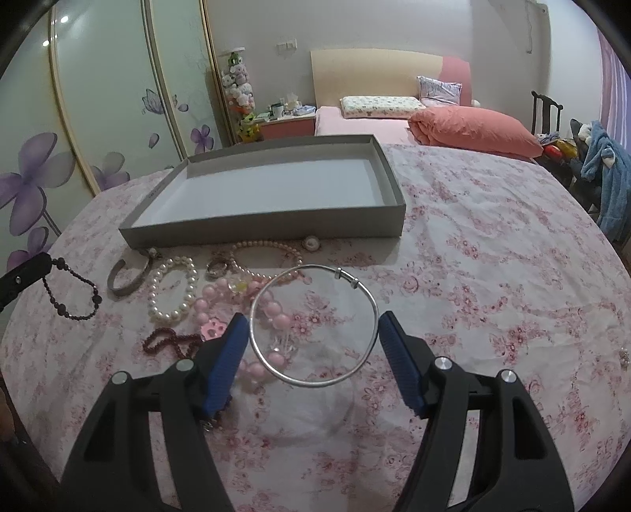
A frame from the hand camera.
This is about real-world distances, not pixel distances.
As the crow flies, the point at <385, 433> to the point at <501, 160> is 48.6 cm.
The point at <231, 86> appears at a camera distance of 158.1 cm.
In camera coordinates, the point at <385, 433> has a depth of 10.3 cm.
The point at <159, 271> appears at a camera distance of 20.7 cm.
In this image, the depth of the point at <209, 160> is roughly 36.7 cm.
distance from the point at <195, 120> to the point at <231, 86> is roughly 46.8 cm
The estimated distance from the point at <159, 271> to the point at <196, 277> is 5.1 cm.
